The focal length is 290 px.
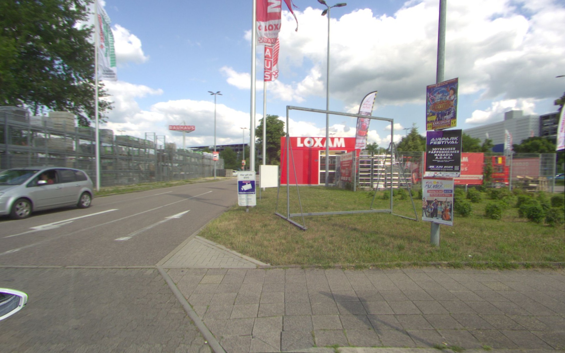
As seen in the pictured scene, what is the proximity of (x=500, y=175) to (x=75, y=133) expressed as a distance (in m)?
27.5

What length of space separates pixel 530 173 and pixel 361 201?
1288cm

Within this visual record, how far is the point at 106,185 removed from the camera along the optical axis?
2289cm

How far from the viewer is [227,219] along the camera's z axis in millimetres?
8167

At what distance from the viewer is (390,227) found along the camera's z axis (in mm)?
7271

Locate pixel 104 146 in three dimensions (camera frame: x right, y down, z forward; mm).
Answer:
(-13997, -2706, 22656)

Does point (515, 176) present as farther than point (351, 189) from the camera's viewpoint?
Yes

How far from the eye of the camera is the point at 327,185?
20233 millimetres

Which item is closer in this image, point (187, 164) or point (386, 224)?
point (386, 224)

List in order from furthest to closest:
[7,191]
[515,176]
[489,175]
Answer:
[515,176] → [489,175] → [7,191]

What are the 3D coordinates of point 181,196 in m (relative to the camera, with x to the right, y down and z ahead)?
(-5.48, 0.79, 15.57)

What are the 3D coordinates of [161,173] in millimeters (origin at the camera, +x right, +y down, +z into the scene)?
(-14106, -935, 33707)

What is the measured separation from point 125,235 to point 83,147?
692 inches

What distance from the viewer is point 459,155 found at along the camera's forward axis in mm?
5202

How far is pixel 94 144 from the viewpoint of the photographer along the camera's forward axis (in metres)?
22.3

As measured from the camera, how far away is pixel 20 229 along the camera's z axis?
684 centimetres

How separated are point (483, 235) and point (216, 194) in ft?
44.5

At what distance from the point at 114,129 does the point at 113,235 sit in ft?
72.3

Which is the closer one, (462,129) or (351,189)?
(462,129)

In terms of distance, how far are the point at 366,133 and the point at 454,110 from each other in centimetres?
1098

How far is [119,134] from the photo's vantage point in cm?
2756

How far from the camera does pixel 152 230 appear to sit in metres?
6.98

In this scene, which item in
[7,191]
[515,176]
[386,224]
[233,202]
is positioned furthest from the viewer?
[515,176]
